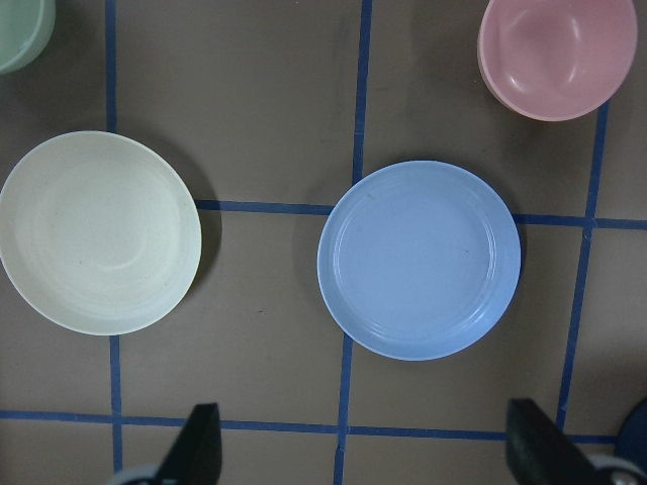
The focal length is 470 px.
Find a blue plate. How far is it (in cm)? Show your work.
Pixel: (420, 258)
Edges: (317, 260), (520, 260)
Size in the image = 520 - 317 = 203 px
Real size ≈ 20.0 cm
Distance = focal length · real size / size in the image = 470 · 20.0 / 203 = 46.3 cm
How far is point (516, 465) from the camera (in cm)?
14.0
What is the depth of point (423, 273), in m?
0.486
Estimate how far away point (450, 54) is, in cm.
45.5
